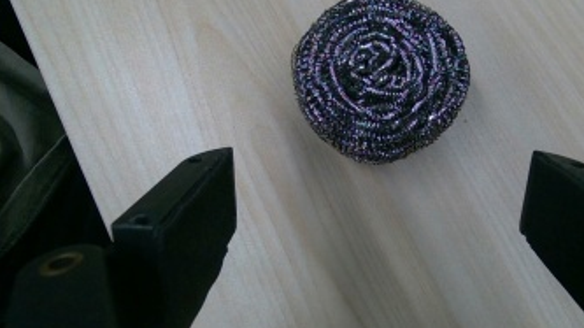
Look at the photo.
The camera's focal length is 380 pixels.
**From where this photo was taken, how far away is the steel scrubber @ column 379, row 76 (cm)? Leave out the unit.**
12.1

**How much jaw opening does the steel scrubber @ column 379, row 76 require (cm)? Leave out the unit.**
5.8

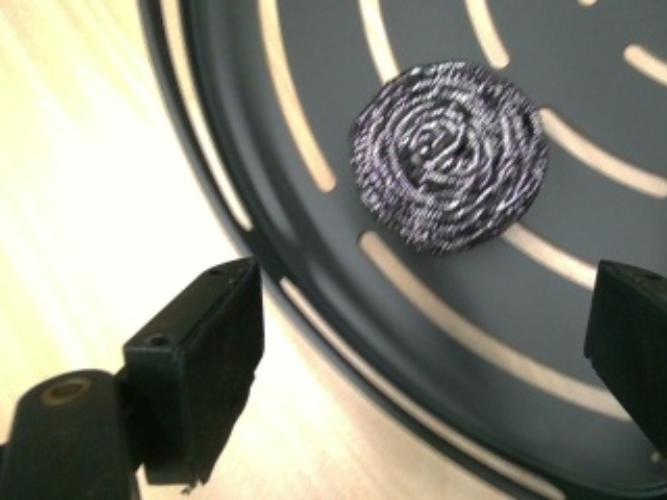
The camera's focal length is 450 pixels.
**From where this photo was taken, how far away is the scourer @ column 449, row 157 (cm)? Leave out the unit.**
13.5

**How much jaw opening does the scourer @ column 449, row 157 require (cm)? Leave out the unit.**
5.8

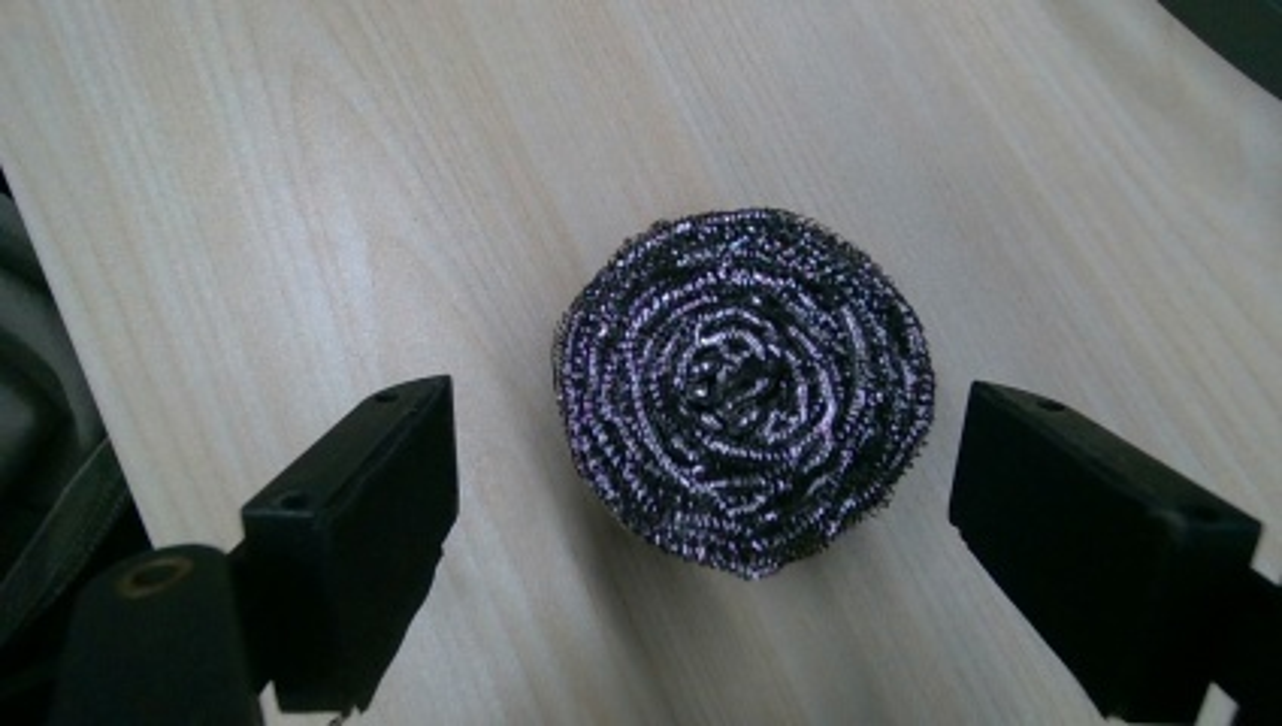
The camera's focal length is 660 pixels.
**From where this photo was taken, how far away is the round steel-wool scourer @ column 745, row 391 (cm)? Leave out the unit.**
9.7

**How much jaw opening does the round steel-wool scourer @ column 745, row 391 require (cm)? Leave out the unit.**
5.6

